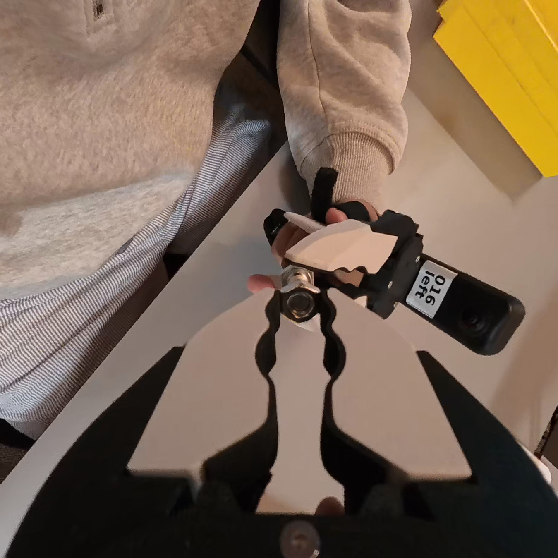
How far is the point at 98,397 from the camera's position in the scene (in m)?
0.295

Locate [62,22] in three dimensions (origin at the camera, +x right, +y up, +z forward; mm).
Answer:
(-105, 124, 186)

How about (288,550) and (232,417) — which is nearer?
(288,550)

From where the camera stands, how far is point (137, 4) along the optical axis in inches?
8.80

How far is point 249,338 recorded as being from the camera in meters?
0.099

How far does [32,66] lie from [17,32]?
0.87 inches

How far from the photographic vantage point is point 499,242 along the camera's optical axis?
463 mm

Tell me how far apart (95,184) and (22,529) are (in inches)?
8.42

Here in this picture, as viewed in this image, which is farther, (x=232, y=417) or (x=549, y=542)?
(x=232, y=417)

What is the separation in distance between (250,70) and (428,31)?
234mm

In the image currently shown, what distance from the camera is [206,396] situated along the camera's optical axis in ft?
0.258

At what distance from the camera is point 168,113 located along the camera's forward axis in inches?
12.37

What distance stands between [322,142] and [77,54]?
180 millimetres

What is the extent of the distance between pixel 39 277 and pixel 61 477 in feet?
0.859

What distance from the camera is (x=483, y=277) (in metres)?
0.450

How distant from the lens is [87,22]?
0.646ft

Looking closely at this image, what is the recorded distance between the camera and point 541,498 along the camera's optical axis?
0.176 feet

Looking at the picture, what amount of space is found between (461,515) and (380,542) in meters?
0.017

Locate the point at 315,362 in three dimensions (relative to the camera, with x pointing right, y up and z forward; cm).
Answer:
(4.2, -9.5, 36.3)

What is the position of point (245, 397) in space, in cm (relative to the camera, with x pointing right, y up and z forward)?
(-0.8, -2.9, 7.8)
